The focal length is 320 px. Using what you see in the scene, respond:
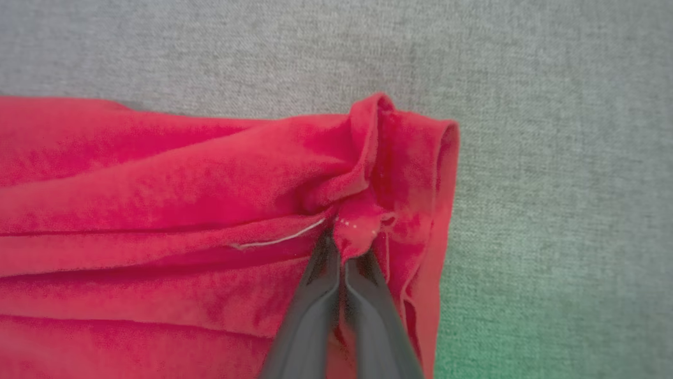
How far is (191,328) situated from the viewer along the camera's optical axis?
9.7 centimetres

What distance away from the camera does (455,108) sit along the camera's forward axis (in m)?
0.11

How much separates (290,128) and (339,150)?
16mm

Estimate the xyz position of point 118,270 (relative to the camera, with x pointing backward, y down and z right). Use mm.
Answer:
(-99, 26, -69)

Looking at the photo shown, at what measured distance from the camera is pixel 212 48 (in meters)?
0.12

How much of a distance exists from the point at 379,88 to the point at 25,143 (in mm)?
123

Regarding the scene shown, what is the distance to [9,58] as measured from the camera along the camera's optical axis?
12.3 centimetres

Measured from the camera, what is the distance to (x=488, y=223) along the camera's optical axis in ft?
0.33

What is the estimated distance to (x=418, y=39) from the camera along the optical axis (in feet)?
0.38

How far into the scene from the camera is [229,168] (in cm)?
9.3

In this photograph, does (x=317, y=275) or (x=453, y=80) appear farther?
(x=453, y=80)

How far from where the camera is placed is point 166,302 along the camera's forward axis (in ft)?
0.32

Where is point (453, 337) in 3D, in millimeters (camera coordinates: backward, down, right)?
(-97, 46, 36)

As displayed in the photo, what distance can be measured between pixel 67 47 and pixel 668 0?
0.792 ft

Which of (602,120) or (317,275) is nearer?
(317,275)

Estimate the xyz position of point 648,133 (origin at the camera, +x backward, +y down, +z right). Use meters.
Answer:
(-0.104, -0.020, 0.108)

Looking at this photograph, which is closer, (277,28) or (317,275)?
(317,275)

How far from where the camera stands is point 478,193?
0.340 ft

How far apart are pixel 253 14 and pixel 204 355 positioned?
0.398ft

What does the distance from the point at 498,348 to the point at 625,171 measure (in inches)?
2.86

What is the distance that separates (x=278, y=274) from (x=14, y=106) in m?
0.11
